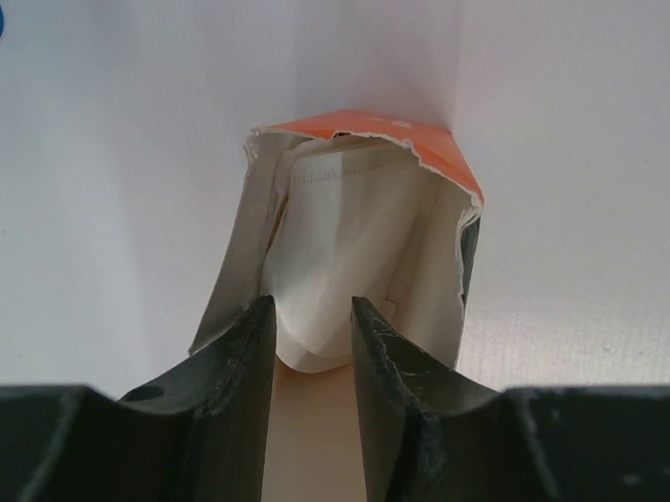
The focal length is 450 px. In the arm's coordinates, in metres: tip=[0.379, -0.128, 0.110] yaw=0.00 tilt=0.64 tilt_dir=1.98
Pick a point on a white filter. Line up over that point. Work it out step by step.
White filter: at (372, 219)
Where the gripper would land: (332, 279)
Offset right in the picture ~ 0.011 m
Offset up in the picture ~ 0.019 m
Picture right, in the arm's axes = (cos(yaw), sin(yaw)) = (cos(0.00), sin(0.00)) = (1.000, 0.000)
Picture up, in the arm's axes = (-sin(yaw), cos(yaw)) = (0.000, 1.000)
Move = offset right * picture right + offset up * picture up = 0.011 * (1.000, 0.000) + 0.019 * (0.000, 1.000) = (0.011, 0.019) m
New position = tip + move = (0.379, -0.128) + (0.011, 0.019) = (0.390, -0.109) m
Length of the move = sqrt(0.011**2 + 0.019**2) = 0.022 m
Lined up before moving (within 0.02 m)? 0.022 >= 0.02, so no
